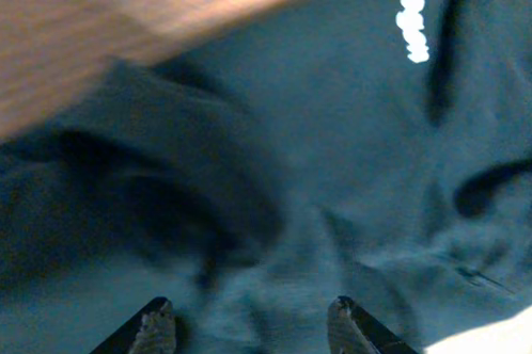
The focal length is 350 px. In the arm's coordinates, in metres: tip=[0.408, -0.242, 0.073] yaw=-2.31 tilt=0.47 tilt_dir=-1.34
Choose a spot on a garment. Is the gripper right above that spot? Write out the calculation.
Garment: at (284, 172)
Spot straight below the gripper: (207, 250)
Gap right in the picture ≈ 0.039 m
Gap up in the picture ≈ 0.038 m
Picture right, in the arm's axes = (cos(yaw), sin(yaw)) = (cos(-2.31), sin(-2.31)) = (-0.674, -0.739)
Picture up, in the arm's axes = (-sin(yaw), cos(yaw)) = (0.739, -0.674)
Move = gap right × picture right + gap up × picture up = 0.039 × (-0.674, -0.739) + 0.038 × (0.739, -0.674) = (0.002, -0.054) m
Goal = tip + move = (0.408, -0.242) + (0.002, -0.054) = (0.410, -0.296) m
Distance to move = √(0.002² + (-0.054)²) = 0.054 m
Lined up (within 0.02 m)? 0.054 ≥ 0.02, so no
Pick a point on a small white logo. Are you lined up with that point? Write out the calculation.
Small white logo: at (410, 19)
Spot straight below the gripper: (207, 250)
Gap right in the picture ≈ 0.105 m
Gap up in the picture ≈ 0.117 m
Picture right, in the arm's axes = (cos(yaw), sin(yaw)) = (cos(-2.31), sin(-2.31)) = (-0.674, -0.739)
Picture up, in the arm's axes = (-sin(yaw), cos(yaw)) = (0.739, -0.674)
Move = gap right × picture right + gap up × picture up = 0.105 × (-0.674, -0.739) + 0.117 × (0.739, -0.674) = (0.016, -0.156) m
Goal = tip + move = (0.408, -0.242) + (0.016, -0.156) = (0.424, -0.398) m
Distance to move = √(0.016² + (-0.156)²) = 0.157 m
Lined up (within 0.02 m)? 0.157 ≥ 0.02, so no
